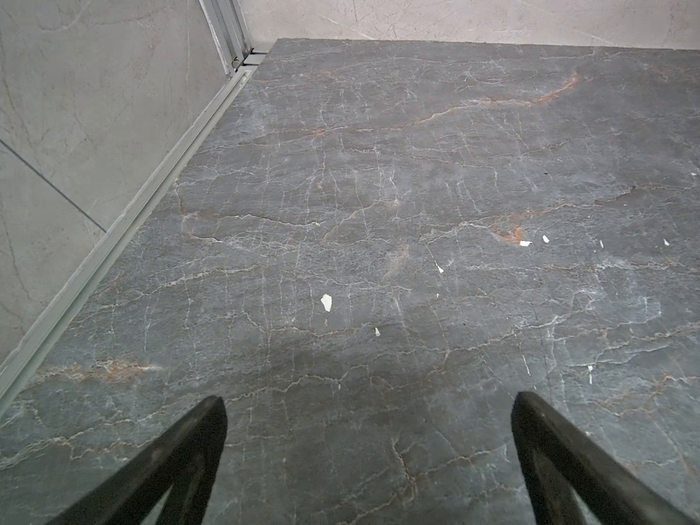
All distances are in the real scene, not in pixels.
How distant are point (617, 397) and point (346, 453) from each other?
0.13 m

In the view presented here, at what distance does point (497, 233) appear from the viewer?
0.19 meters

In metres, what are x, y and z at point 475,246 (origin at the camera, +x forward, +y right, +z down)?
(0.183, 0.081, -0.010)

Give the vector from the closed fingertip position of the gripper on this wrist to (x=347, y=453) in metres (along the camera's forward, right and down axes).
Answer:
(0.039, -0.007, 0.033)

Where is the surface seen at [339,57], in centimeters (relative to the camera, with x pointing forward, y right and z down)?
(33.0, -1.1, -22.0)

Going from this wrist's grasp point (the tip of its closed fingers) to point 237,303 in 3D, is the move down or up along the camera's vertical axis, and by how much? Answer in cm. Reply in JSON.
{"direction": "up", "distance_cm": 2.4}

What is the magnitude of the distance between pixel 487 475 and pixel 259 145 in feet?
0.86

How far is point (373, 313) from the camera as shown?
6.65 inches

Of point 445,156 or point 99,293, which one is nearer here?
point 99,293

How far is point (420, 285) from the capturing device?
6.85 inches

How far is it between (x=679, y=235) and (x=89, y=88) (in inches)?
17.88

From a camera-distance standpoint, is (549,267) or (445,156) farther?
(445,156)

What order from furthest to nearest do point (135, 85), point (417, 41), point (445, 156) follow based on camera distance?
point (417, 41)
point (135, 85)
point (445, 156)

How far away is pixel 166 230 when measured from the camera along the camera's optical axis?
21.8 cm

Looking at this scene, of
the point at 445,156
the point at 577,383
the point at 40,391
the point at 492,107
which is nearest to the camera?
the point at 577,383

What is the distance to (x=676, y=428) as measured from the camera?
0.12 meters

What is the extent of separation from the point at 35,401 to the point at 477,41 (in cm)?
48.5

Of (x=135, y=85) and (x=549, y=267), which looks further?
(x=135, y=85)

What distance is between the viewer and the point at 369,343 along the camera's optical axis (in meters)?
0.16

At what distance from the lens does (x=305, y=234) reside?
0.20 m

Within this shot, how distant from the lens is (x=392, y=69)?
1.003ft

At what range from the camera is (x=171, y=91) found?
0.33 metres

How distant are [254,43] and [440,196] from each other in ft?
1.20

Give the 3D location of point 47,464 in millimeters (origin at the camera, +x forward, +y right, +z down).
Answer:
(150, -138, 87)

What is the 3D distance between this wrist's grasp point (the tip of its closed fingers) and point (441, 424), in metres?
0.06

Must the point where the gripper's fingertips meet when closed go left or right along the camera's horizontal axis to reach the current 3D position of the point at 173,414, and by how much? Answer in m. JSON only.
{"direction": "left", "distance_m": 0.092}

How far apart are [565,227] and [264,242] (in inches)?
7.91
